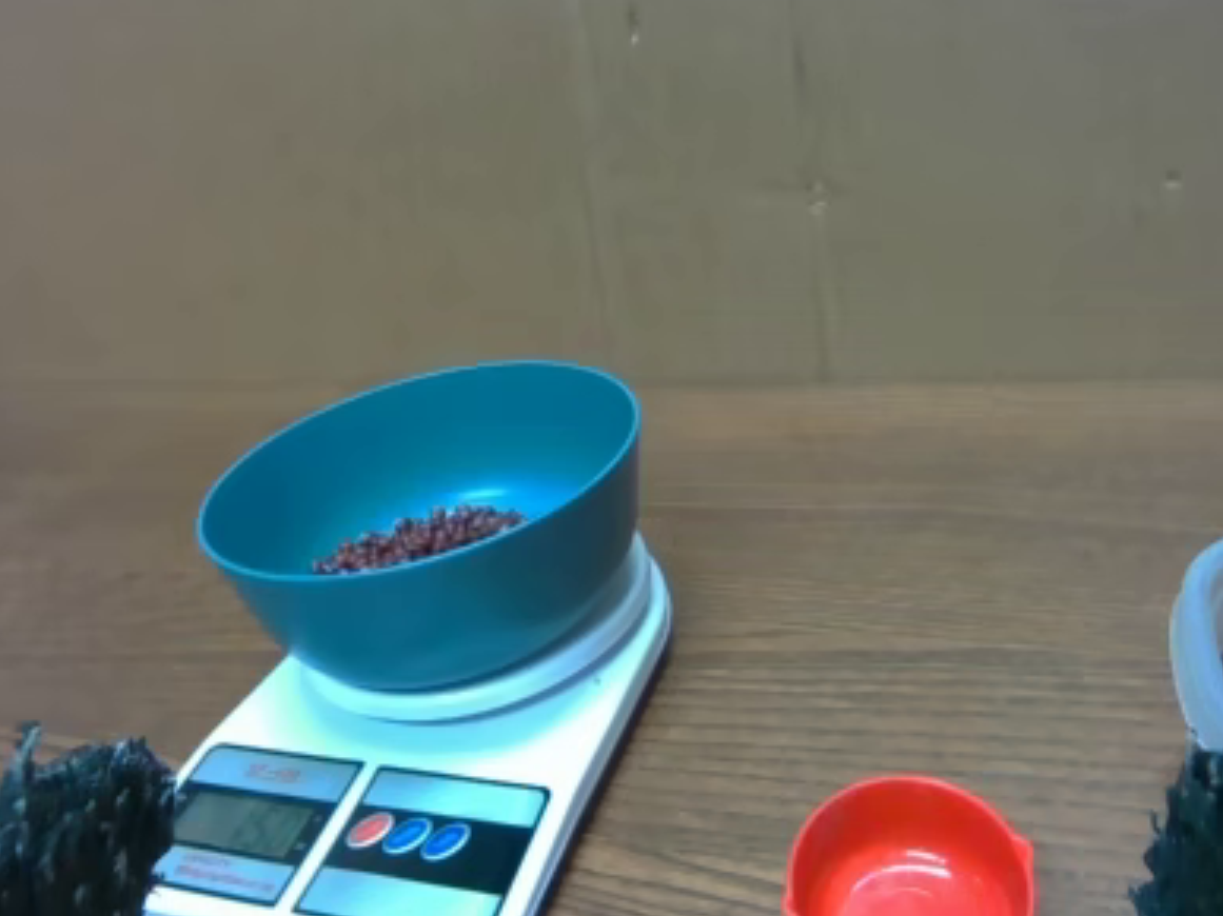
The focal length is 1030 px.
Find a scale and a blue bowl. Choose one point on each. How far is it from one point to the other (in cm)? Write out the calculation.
Scale: pixel (380, 810), depth: about 33.9 cm
Blue bowl: pixel (507, 434), depth: about 46.6 cm
Offset in the image plane: about 12.5 cm
Depth offset = 46.6 - 33.9 = 12.7 cm
Total distance = sqrt(offset in the image plane^2 + depth offset^2) = sqrt(12.5^2 + 12.7^2) = 17.8 cm
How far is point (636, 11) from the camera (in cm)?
59.0
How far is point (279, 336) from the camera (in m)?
0.786
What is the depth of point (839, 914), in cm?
27.8
